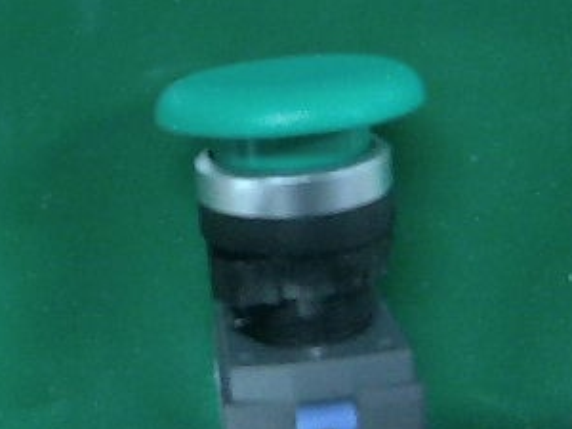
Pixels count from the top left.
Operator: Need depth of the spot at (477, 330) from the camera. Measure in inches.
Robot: 6.3 in
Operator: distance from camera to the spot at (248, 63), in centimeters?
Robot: 14.2 cm
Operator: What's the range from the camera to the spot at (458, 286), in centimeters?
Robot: 15.9 cm
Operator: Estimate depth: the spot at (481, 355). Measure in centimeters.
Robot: 16.2 cm
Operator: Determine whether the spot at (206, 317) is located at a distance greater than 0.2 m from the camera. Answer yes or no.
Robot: no
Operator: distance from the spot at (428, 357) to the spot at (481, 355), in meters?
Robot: 0.009 m
